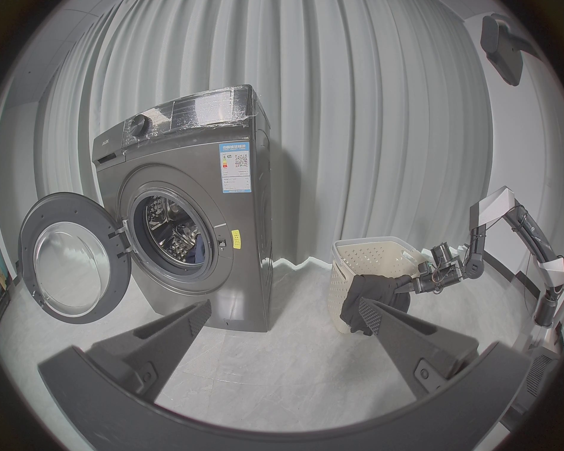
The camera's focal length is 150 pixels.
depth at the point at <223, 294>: 0.481 m
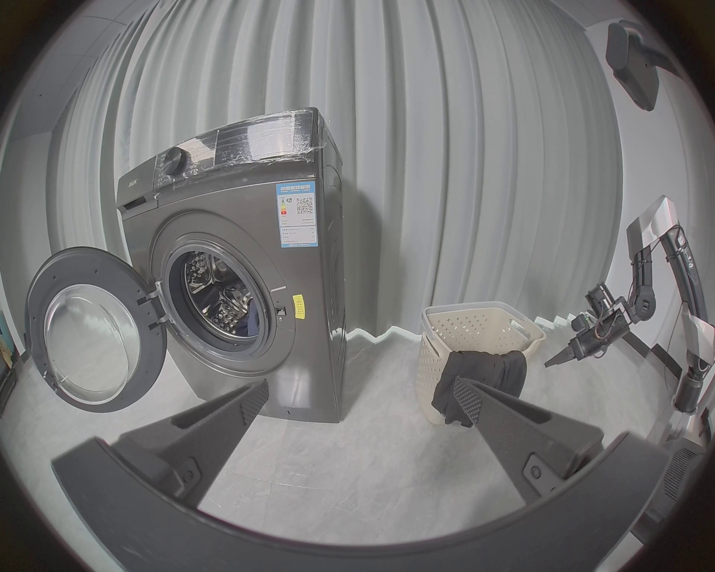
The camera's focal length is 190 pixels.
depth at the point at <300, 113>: 0.240 m
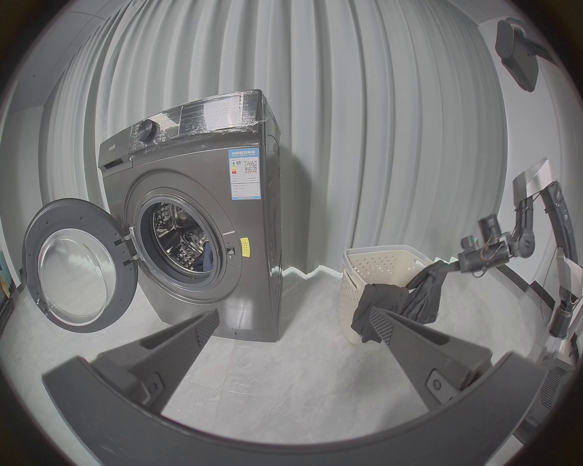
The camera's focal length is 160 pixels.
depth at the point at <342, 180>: 0.836 m
